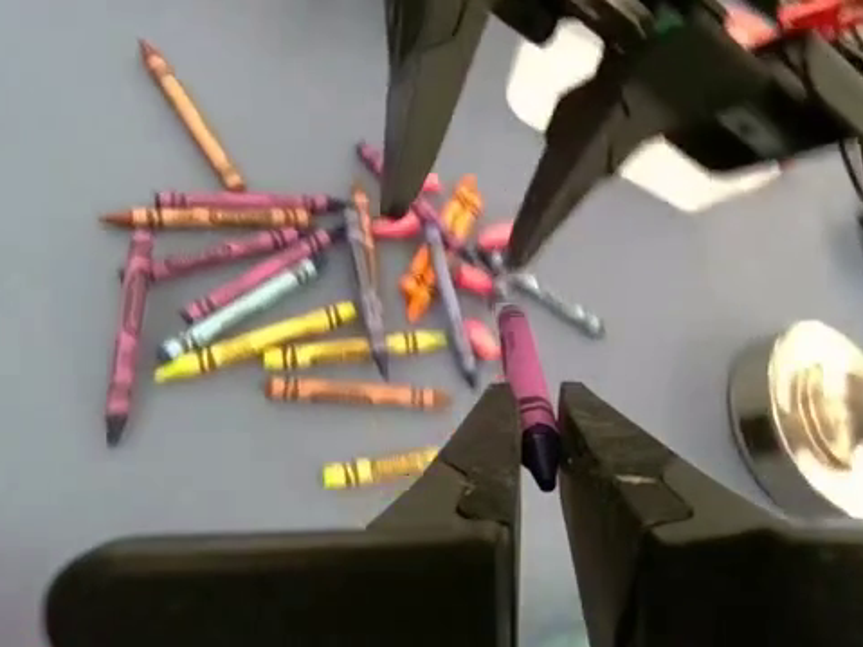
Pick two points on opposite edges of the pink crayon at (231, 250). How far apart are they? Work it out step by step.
Physical size ≈ 6.7 cm
Opposite edges: (152, 272), (298, 232)
Apparent size = √((298 − 152)² + (272 − 232)²) = 151 px
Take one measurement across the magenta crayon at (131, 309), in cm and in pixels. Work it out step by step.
Physical size ≈ 9.1 cm
Opposite edges: (111, 446), (144, 230)
Apparent size = √((144 − 111)² + (446 − 230)²) = 219 px
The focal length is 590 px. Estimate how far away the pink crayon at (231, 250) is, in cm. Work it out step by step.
Distance from the camera = focal length × physical size / apparent size = 590 × 6.7 / 151 = 26.2 cm
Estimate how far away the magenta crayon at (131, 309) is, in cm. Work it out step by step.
Distance from the camera = focal length × physical size / apparent size = 590 × 9.1 / 219 = 24.5 cm
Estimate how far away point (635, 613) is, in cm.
6.3
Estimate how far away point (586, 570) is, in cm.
8.3
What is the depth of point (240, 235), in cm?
28.5
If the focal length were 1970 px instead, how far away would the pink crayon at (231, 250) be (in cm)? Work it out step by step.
Distance from the camera = focal length × physical size / apparent size = 1970 × 6.7 / 151 = 87.4 cm
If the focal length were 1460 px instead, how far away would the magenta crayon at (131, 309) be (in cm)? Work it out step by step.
Distance from the camera = focal length × physical size / apparent size = 1460 × 9.1 / 219 = 60.7 cm
